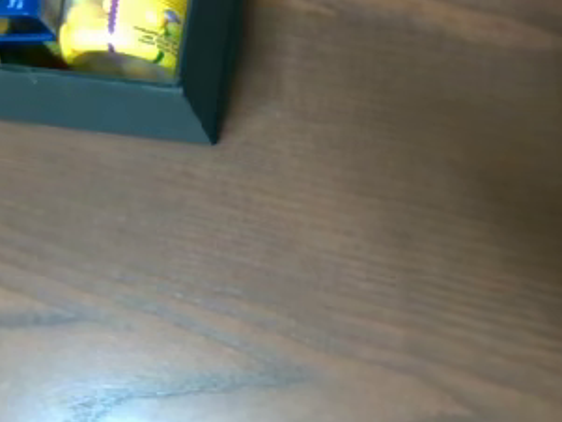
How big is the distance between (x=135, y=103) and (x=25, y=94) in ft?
0.17

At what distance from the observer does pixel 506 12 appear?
311 mm

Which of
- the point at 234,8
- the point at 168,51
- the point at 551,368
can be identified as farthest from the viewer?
the point at 234,8

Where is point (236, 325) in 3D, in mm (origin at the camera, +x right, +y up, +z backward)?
(-22, -55, -288)

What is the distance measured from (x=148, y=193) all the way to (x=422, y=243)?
13.7 centimetres

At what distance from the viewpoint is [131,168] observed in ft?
1.00

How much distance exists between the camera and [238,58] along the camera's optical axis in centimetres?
31.3

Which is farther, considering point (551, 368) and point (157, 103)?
point (551, 368)

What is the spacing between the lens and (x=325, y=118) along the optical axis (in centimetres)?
30.6

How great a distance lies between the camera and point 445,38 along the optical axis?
31.0cm

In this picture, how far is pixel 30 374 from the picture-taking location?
0.29 m

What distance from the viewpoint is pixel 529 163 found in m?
0.30

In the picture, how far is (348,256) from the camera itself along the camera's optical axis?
292mm

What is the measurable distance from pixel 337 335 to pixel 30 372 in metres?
0.15

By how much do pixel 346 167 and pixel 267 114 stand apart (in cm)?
4.7

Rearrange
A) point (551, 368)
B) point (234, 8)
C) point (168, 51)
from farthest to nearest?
point (234, 8) → point (551, 368) → point (168, 51)

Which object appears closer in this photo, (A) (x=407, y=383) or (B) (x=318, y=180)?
(A) (x=407, y=383)

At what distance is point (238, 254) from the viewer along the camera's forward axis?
0.967 ft

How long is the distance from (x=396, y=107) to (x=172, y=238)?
128mm

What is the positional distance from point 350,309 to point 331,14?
0.15 metres

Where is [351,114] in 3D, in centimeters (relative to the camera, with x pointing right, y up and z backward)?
(3.5, 4.7, -30.5)

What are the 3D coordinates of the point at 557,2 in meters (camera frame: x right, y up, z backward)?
(0.138, 0.104, -0.311)

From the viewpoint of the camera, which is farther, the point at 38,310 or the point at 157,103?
the point at 38,310
